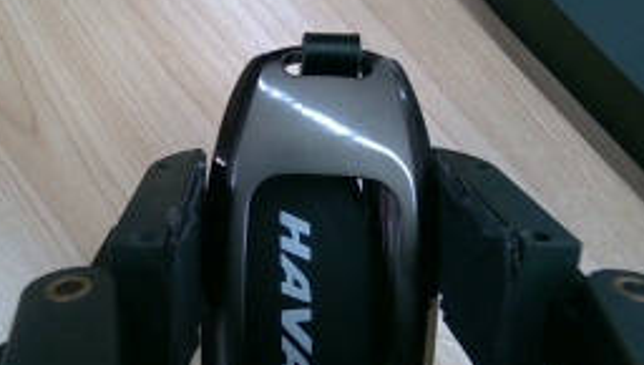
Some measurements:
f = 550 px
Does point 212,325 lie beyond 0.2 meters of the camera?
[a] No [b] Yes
a
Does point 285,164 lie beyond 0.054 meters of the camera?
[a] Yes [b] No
a
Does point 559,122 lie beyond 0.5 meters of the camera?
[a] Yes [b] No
b
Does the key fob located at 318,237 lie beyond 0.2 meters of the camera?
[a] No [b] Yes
a
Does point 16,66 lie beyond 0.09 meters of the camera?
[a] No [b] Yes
b
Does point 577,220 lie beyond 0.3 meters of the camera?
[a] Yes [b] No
b
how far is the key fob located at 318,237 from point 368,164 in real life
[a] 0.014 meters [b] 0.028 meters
a
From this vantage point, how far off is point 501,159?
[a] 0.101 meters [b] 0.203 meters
b
